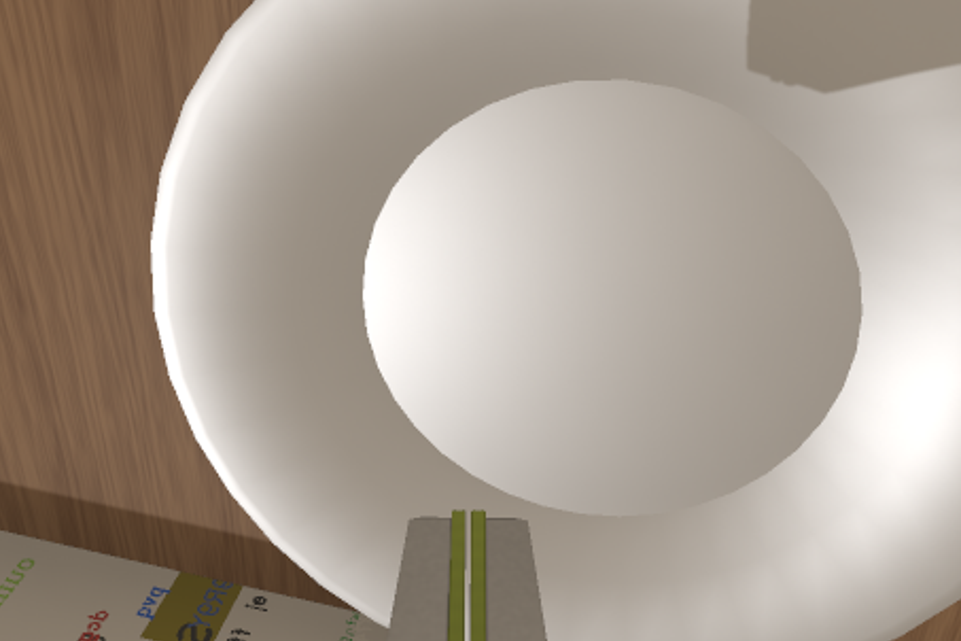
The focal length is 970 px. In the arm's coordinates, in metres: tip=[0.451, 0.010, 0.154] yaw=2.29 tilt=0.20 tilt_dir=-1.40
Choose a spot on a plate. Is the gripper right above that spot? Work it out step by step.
Plate: pixel (645, 260)
Spot straight below the gripper: (543, 262)
Gap right in the picture: about 0.018 m
Gap up in the picture: about 0.002 m
Picture right, in the arm's axes = (cos(yaw), sin(yaw)) = (cos(2.29), sin(2.29)) = (-0.659, 0.752)
Picture up, in the arm's axes = (-sin(yaw), cos(yaw)) = (-0.752, -0.659)
Move = gap right * picture right + gap up * picture up = 0.018 * (-0.659, 0.752) + 0.002 * (-0.752, -0.659) = (-0.013, 0.012) m
Target = tip + move = (0.451, 0.010) + (-0.013, 0.012) = (0.438, 0.022) m
Distance to move = sqrt((-0.013)^2 + 0.012^2) = 0.018 m
Lined up (within 0.02 m)? 0.018 < 0.02, so yes
